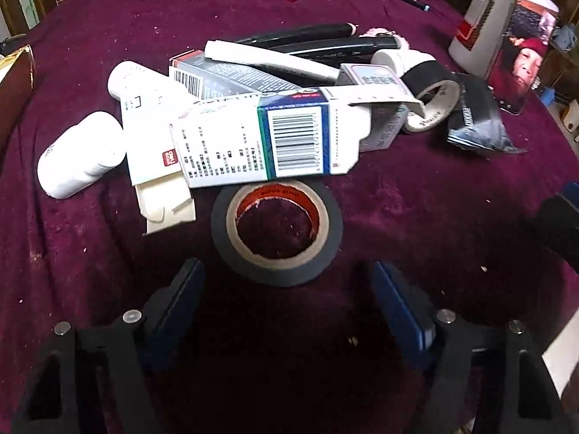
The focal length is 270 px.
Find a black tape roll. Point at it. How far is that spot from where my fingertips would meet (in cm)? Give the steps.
Where the fingertips would meet: pixel (288, 259), depth ≈ 13.1 cm
Black tape roll: pixel (312, 196), depth ≈ 13.0 cm
Forward = object depth - fingertip depth = 13.0 - 13.1 = -0.1 cm
Right of the fingertips ≈ 1.2 cm
Down from the fingertips ≈ -3.1 cm
Distance = √(forward² + right² + down²) = √((-0.1)² + 1.2² + (-3.1)²) = 3.3 cm
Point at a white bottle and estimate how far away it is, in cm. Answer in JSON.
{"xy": [90, 147], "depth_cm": 10.7}
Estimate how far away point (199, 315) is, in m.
0.11
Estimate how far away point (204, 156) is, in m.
0.11
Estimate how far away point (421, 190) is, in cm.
15.9
